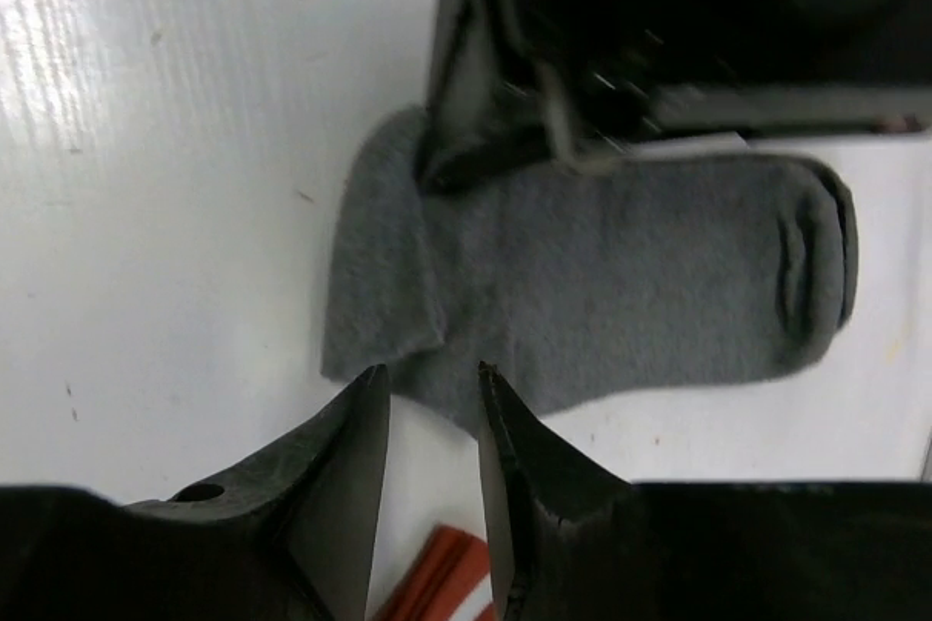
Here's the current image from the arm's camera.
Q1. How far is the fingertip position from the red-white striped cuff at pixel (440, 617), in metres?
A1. 0.112 m.

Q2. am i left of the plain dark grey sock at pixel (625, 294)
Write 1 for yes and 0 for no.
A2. 1

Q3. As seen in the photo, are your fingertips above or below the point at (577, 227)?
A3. Below.

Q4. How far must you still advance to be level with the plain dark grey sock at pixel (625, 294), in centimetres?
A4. 6.8 cm.

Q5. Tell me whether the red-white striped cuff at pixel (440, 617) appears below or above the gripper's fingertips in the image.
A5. Below.

